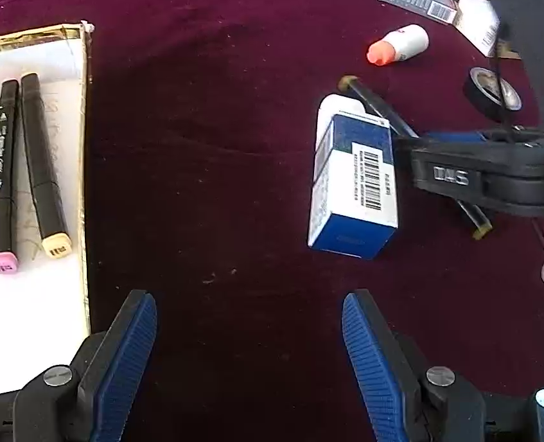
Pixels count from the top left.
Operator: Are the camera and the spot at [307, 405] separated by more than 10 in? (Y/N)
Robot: N
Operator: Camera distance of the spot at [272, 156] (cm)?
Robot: 23.0
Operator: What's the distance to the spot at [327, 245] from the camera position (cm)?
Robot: 19.7
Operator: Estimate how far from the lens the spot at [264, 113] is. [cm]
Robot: 24.9
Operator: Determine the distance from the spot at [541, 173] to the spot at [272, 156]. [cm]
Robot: 15.2
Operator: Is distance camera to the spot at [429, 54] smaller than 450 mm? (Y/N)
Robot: Y
